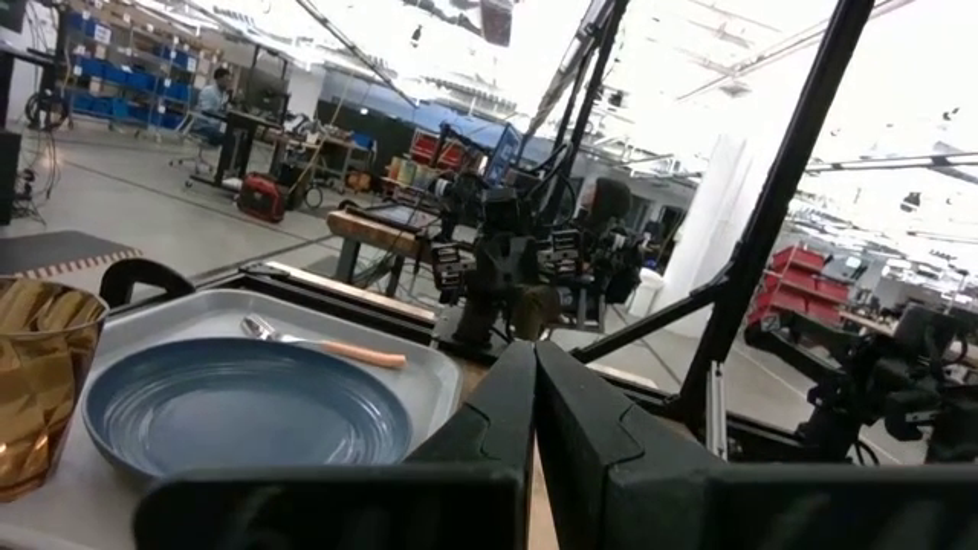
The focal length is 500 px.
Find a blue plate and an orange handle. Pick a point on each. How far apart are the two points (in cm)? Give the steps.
Blue plate: pixel (216, 402), depth ≈ 45.0 cm
Orange handle: pixel (385, 359), depth ≈ 64.8 cm
Difference across the image ≈ 11.4 cm
Depth difference = 64.8 - 45.0 = 19.8 cm
Straight-line distance = √(difference across the image² + depth difference²) = √(11.4² + 19.8²) = 22.8 cm
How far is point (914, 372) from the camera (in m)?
0.694
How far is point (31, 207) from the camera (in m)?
3.166
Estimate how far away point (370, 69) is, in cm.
494.8
